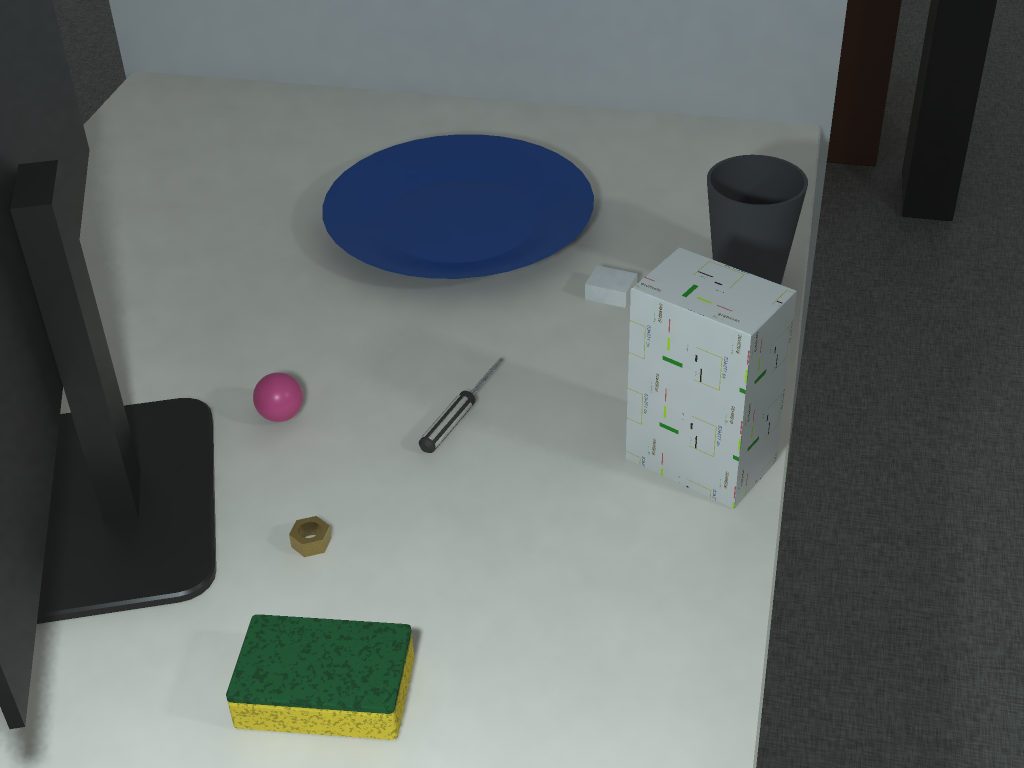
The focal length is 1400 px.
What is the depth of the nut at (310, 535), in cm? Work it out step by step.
Actual size ≈ 2.9 cm
Edge pixels: (290, 540), (330, 532)
Size in pixels = √((330 - 290)² + (540 - 532)²) = 41 px
Distance from the camera = focal length · actual size / size in pixels = 1400 · 2.9 / 41 = 99.0 cm
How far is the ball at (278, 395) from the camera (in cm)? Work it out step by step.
Actual size ≈ 3.9 cm
Edge pixels: (278, 372), (278, 421)
Size in pixels = 421 - 372 = 49 px
Distance from the camera = focal length · actual size / size in pixels = 1400 · 3.9 / 49 = 111.4 cm
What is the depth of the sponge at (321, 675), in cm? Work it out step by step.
Actual size ≈ 11.1 cm
Edge pixels: (234, 669), (408, 682)
Size in pixels = √((408 - 234)² + (682 - 669)²) = 174 px
Distance from the camera = focal length · actual size / size in pixels = 1400 · 11.1 / 174 = 89.3 cm
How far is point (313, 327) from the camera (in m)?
1.220
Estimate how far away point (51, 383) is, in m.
0.913
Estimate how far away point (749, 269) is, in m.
1.209
